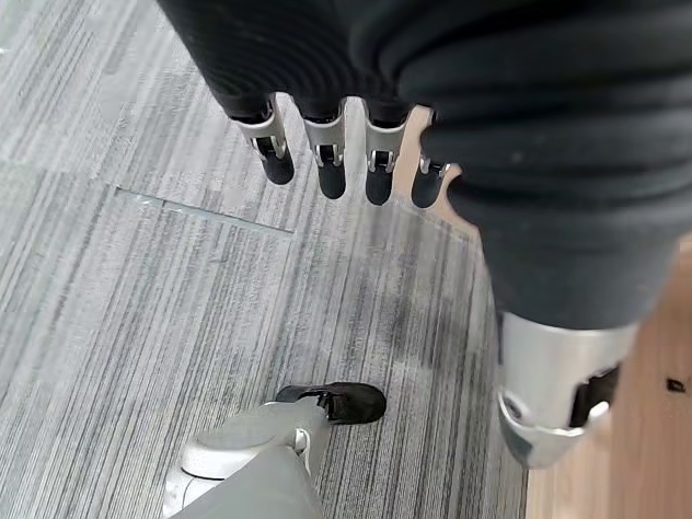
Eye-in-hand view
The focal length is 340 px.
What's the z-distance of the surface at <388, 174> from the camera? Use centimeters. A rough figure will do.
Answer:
Somewhere near 18 centimeters.
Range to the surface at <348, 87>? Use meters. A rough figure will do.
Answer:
0.07 meters from the camera.
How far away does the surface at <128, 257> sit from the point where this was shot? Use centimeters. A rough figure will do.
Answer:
Close to 52 centimeters.
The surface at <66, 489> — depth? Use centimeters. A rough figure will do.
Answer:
Roughly 43 centimeters from the viewpoint.
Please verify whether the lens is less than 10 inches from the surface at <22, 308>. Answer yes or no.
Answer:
No
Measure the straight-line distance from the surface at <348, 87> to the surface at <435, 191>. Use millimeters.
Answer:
Somewhere around 107 millimeters.
